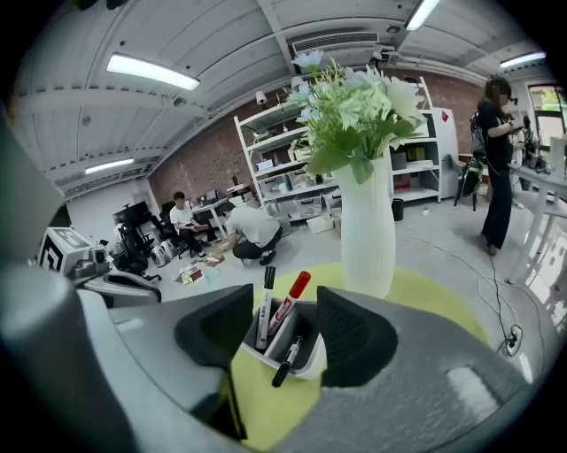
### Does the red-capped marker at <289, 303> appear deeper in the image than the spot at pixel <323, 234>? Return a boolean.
false

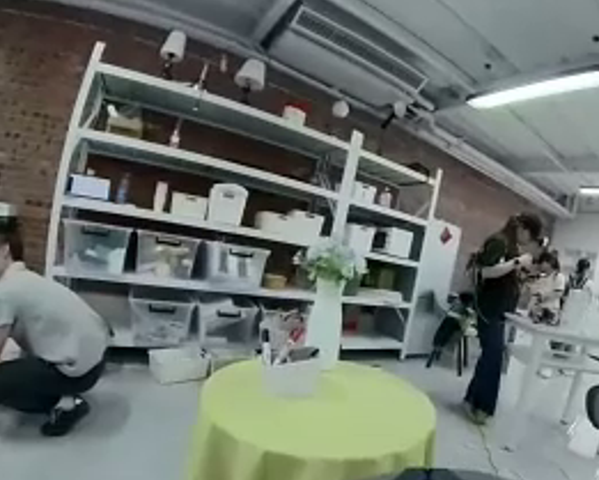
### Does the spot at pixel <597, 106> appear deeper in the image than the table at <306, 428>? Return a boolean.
true

